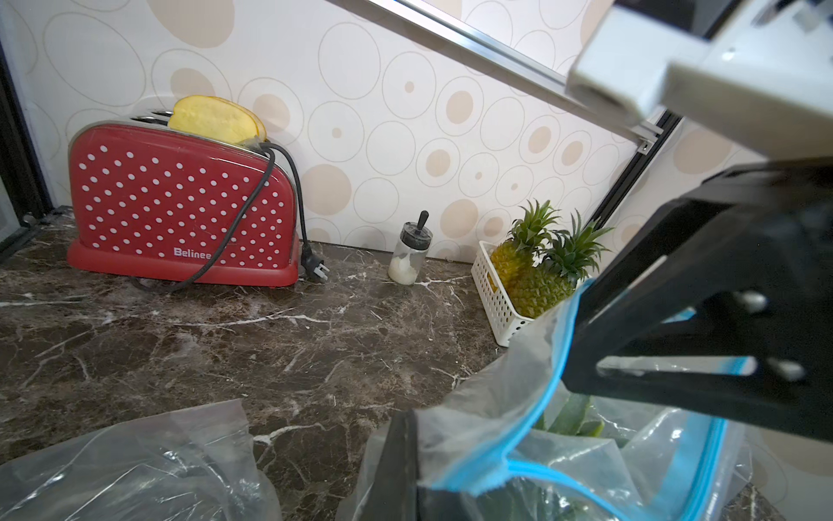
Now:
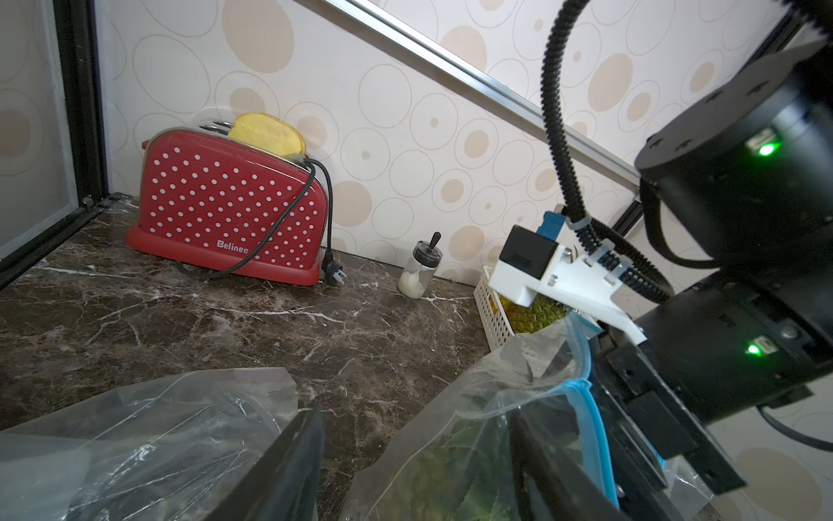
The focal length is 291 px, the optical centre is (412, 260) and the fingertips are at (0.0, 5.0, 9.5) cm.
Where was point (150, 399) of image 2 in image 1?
[59, 467]
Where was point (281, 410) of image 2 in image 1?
[233, 457]
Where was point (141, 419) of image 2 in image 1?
[46, 496]
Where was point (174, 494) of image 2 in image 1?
out of view
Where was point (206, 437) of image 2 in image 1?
[145, 499]
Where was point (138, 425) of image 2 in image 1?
[44, 504]
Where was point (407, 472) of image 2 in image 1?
out of view
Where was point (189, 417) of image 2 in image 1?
[112, 484]
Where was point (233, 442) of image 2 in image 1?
[183, 498]
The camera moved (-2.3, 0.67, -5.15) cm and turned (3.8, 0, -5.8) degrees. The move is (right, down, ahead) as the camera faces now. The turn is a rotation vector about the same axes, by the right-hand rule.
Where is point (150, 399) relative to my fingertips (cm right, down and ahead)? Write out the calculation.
Same point in image 1: (59, 467)
Lens distortion: small
Without the rotation = (59, 467) rotated by (-3.8, 0, 5.8) degrees = (21, 458)
Disparity in x = 21 - 150 = -129 px
Pixels from centre = 21 - 412 = -391 px
Depth = (focal length * move right - pixels from centre * move ahead) / disparity = (291 * (-2.3) - (-391) * (-5.15)) / (-129) = (-669.3 - 2013.65) / (-129) = -2682.95 / (-129) = 20.8 cm
Right of the camera: about -18.8 cm
Down from the camera: about 9.3 cm
Offset = (right, down, depth) - fingertips = (-18.8, 9.3, 20.8) - (0.0, 5.0, 9.5) = (-18.8, 4.3, 11.3) cm
If I closed now, would that point be between the fingertips? no
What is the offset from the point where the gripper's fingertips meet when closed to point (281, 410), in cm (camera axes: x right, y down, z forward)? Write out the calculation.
Same point in image 1: (233, 457)
Lens distortion: small
Without the rotation = (233, 457) rotated by (-3.8, 0, 5.8) degrees = (204, 466)
Disparity in x = 204 - 281 = -77 px
Pixels from centre = 204 - 412 = -208 px
Depth = (focal length * move right - pixels from centre * move ahead) / disparity = (291 * (-2.3) - (-208) * (-5.15)) / (-77) = (-669.3 - 1071.2) / (-77) = -1740.5 / (-77) = 22.6 cm
Right of the camera: about -10.2 cm
Down from the camera: about 11.0 cm
Offset = (right, down, depth) - fingertips = (-10.2, 11.0, 22.6) - (0.0, 5.0, 9.5) = (-10.2, 6.0, 13.1) cm
If I closed now, would that point be between the fingertips? no
